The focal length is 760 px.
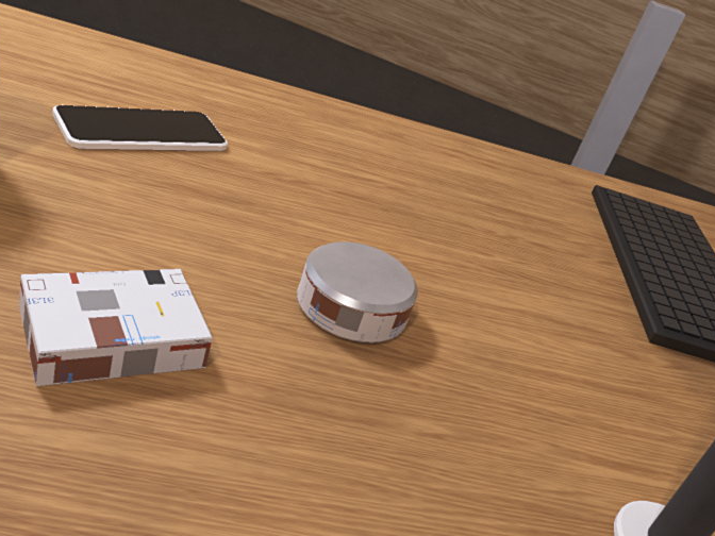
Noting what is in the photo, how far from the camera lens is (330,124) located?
33.52 inches

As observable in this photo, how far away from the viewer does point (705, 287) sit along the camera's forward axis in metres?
0.742

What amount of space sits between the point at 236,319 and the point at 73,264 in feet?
0.379

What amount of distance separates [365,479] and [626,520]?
163 mm

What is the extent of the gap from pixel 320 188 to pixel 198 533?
1.309 ft

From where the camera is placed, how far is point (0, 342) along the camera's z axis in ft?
1.464

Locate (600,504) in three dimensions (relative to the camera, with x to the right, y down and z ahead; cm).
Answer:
(15.3, 14.9, 47.2)

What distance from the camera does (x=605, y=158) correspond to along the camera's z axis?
2787mm

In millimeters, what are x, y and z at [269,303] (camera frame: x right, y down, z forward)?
(-63, 26, 548)

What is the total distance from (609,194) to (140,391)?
0.625m

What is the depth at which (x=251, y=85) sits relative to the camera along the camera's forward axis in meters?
0.880

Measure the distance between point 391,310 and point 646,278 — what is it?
0.322m

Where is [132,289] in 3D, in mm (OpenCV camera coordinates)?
(-139, 13, 477)

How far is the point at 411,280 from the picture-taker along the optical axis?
561 mm

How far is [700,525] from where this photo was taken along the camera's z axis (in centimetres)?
41.9

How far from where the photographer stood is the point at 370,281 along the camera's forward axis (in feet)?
1.785

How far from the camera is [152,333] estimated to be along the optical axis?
1.476ft
